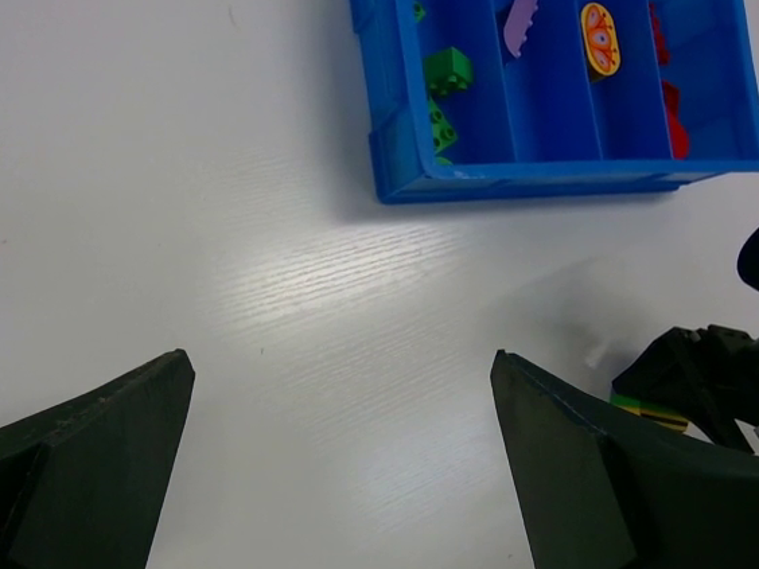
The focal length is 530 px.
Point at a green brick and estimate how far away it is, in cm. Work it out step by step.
Position in the image: (448, 71)
Opposite edges: (442, 51), (454, 91)
Apparent span = sqrt((454 - 442)**2 + (91 - 51)**2) = 42 px
Physical span ~ 3.0 cm
Depth = focal length * physical span / apparent span = 530 * 3.0 / 42 = 37.9 cm
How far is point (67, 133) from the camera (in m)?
0.32
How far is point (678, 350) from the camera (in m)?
0.40
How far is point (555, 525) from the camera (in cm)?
10.3
